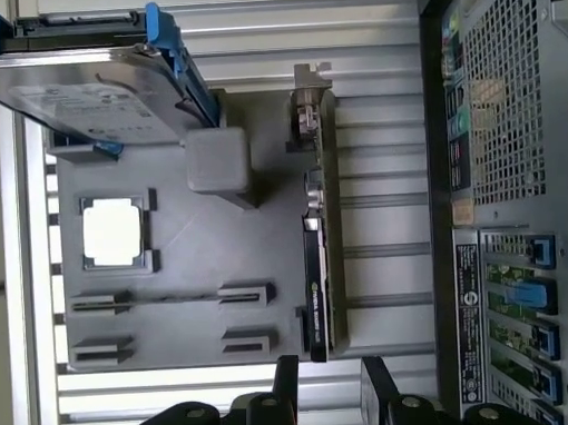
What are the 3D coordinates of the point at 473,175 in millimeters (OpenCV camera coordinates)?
(122, -24, 278)

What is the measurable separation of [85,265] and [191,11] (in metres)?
0.213

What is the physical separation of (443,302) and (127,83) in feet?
0.836

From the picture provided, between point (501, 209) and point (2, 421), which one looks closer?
point (501, 209)

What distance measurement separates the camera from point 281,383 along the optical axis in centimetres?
12.6

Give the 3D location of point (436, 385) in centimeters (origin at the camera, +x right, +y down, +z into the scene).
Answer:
(11.9, 13.5, 33.2)

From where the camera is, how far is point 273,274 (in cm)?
33.7

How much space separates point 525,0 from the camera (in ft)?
0.685

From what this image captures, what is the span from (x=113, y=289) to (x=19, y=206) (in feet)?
0.337

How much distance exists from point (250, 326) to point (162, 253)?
8.8 cm

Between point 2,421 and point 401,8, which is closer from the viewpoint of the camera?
point 401,8

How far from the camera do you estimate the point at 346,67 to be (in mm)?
349

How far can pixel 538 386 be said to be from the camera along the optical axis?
0.201m

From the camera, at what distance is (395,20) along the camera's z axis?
13.72 inches

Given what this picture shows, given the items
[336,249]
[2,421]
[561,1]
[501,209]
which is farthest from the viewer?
[2,421]

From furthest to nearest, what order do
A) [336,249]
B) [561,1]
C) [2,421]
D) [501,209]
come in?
[2,421]
[336,249]
[501,209]
[561,1]

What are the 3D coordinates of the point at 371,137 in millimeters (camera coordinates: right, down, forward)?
(69, -58, 345)

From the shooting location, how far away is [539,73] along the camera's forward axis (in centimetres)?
19.8

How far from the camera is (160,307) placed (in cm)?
33.8

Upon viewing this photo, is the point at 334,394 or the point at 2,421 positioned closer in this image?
the point at 334,394

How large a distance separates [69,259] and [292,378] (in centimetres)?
27.0

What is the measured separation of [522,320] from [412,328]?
0.111 meters

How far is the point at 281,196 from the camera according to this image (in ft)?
1.112
